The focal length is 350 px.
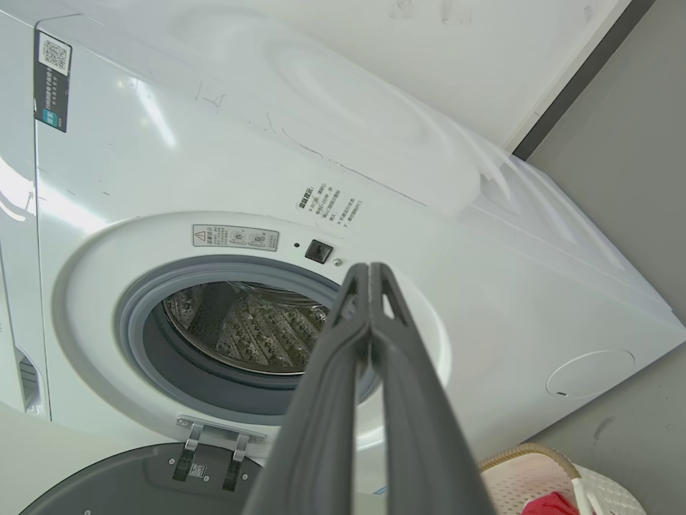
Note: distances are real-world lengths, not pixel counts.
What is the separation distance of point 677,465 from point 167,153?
637mm

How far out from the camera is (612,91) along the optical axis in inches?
26.78

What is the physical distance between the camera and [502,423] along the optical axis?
521mm

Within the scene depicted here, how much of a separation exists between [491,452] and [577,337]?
30.9 cm

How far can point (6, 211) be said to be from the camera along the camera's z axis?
325mm

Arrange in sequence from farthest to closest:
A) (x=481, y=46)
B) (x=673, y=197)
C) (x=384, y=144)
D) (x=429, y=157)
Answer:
(x=481, y=46)
(x=673, y=197)
(x=429, y=157)
(x=384, y=144)

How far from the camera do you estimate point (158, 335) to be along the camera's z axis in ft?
1.676

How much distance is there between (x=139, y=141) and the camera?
0.274m

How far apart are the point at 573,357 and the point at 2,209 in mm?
627

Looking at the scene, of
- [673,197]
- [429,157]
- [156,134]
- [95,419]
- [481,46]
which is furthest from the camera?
[481,46]

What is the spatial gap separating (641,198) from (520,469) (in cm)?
47.6

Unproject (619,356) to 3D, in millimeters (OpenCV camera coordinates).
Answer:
(349, 125, 416)

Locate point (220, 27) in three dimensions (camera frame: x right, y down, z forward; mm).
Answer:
(-144, -270, 412)

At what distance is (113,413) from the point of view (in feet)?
1.777

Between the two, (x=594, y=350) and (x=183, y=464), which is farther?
(x=183, y=464)

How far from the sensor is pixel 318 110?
35.3 centimetres

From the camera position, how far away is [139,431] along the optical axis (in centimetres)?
57.5

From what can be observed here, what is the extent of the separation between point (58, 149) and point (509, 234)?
0.400 m

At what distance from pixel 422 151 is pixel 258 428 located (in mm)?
505

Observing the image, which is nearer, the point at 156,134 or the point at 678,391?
the point at 156,134

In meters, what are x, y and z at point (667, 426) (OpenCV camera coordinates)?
(0.408, 0.214, 0.402)

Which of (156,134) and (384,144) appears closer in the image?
(156,134)

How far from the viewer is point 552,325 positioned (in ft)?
1.257
